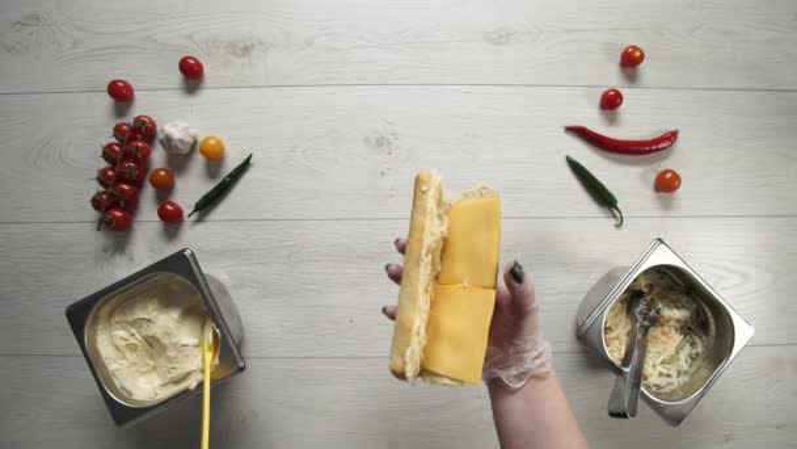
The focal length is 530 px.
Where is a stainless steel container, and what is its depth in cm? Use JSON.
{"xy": [707, 298], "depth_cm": 72.2}
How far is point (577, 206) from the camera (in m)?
0.871
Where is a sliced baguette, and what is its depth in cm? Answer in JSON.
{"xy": [418, 273], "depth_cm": 58.6}
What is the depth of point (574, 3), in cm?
90.8
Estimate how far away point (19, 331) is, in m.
0.865
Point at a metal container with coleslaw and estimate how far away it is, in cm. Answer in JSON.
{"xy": [674, 332], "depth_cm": 75.2}
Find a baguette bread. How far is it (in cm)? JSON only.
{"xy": [447, 285], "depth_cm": 64.3}
